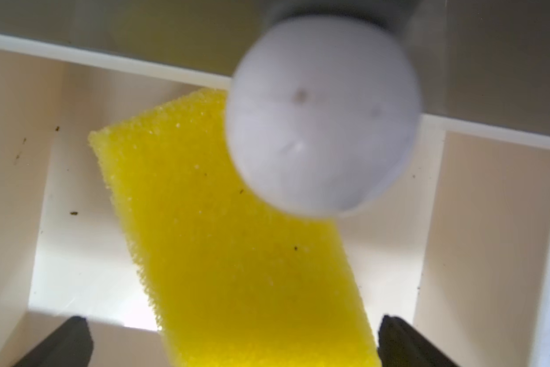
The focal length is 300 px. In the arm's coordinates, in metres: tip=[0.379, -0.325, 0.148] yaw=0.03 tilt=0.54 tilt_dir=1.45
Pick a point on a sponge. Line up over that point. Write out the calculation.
Sponge: at (246, 274)
Going straight down, the gripper lands at: (237, 326)
Offset right in the picture ≈ 0.004 m
Offset up in the picture ≈ 0.017 m
Picture right, in the arm's axes = (cos(yaw), sin(yaw)) = (cos(0.03), sin(0.03)) = (1.000, 0.030)
Picture up, in the arm's axes = (-sin(yaw), cos(yaw)) = (-0.030, 1.000)
Move = offset right × picture right + offset up × picture up = 0.004 × (1.000, 0.030) + 0.017 × (-0.030, 1.000) = (0.003, 0.017) m
New position = tip + move = (0.379, -0.325) + (0.003, 0.017) = (0.382, -0.308) m
Distance to move = √(0.003² + 0.017²) = 0.017 m
Already lined up (within 0.02 m)? 0.017 < 0.02, so yes
